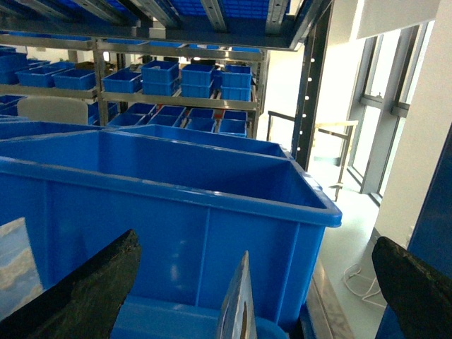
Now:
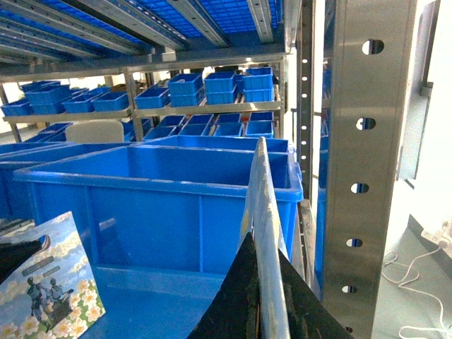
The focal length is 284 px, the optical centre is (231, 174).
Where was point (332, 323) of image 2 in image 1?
on the gripper
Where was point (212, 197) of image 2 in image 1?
[224, 211]
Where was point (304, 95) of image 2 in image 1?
[307, 97]
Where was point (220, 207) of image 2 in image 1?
[233, 226]
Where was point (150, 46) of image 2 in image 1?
[135, 17]
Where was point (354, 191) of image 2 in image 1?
out of view
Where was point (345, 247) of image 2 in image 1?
out of view
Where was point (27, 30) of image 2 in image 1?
out of view
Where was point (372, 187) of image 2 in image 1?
out of view
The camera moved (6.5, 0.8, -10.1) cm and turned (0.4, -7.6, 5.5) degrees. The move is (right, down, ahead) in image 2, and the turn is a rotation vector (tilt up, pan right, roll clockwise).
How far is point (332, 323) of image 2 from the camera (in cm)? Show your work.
Same point in image 1: it moves with the camera, so can't triangulate
Depth by eye ≈ 6.2 cm
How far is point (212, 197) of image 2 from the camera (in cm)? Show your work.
Same point in image 1: (224, 211)
Lens distortion: small
Without the rotation = (224, 211) rotated by (-0.4, 7.6, -5.5) degrees = (265, 212)
Disparity in x = 265 − 212 = 53 px
Pixels from centre = 265 − 231 = 34 px
Depth = (focal length × move right − pixels from centre × move ahead) / disparity = (284 × 6.5 − 34 × (-10.1)) / 53 = (1846 − (-343.4)) / 53 = 2189.4 / 53 = 41.3 cm
